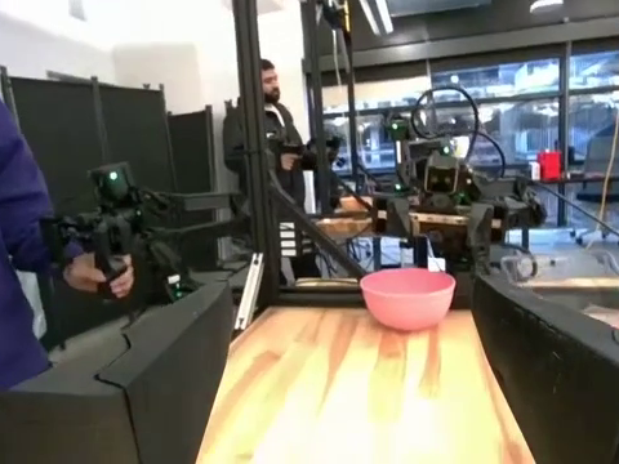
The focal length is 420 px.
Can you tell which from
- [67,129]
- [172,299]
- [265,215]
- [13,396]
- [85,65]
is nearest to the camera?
[13,396]

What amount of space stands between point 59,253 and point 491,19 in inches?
177.98

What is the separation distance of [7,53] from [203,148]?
140.7 centimetres

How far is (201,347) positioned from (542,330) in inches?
2.68

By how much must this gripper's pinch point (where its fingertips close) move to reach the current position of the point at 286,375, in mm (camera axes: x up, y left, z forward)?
(-169, 43, 440)

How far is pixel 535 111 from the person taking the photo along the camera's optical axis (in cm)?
407.2

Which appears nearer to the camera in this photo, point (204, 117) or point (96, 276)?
point (96, 276)

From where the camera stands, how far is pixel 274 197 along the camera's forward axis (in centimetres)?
78.3

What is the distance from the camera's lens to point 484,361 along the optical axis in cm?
53.8

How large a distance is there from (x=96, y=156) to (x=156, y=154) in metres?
0.536

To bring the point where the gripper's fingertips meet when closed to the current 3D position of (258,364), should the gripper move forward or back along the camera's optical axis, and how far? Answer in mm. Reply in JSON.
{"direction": "forward", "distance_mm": 481}

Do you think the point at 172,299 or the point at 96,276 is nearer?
the point at 96,276

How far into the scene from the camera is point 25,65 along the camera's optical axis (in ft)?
9.655

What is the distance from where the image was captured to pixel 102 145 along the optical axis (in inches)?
116.92

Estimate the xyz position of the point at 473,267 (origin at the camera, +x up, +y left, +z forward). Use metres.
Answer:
(-0.060, -0.279, 0.703)

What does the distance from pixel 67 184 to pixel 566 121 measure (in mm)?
4362

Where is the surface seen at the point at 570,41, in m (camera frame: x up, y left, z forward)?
(1.840, -2.529, 3.925)

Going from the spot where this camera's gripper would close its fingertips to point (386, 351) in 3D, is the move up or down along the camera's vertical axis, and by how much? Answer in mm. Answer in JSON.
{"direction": "down", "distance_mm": 151}

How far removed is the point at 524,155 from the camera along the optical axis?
4.152m

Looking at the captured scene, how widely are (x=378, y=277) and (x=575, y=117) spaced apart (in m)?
4.298

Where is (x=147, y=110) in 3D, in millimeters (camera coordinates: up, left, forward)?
(957, 1269, 3327)

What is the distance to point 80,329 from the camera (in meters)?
2.894

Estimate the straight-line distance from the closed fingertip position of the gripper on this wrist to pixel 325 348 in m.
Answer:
0.531

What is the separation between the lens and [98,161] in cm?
294.7

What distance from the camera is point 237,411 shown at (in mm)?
476

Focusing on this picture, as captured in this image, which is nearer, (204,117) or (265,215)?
(265,215)

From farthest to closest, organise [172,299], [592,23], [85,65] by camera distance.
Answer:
[592,23], [85,65], [172,299]
